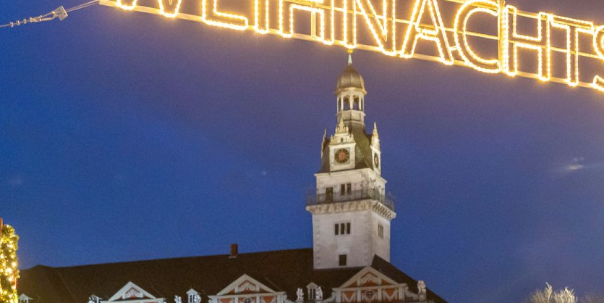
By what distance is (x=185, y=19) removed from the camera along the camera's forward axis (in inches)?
383

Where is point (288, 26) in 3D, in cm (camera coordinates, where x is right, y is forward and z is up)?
(-11, 1013, 105)

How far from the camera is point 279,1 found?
1010 centimetres

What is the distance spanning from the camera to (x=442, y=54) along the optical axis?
10826 mm

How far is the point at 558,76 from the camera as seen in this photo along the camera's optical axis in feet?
37.3

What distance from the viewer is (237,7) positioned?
10.0 meters

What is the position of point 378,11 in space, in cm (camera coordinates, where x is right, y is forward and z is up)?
(68, 1057, 124)

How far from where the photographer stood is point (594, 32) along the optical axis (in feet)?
38.0

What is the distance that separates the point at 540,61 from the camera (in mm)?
11292

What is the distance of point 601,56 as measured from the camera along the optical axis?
37.9 feet

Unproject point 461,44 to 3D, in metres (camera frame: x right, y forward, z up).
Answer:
(1.46, 10.94, 0.98)

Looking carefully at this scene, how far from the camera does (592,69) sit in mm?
11554
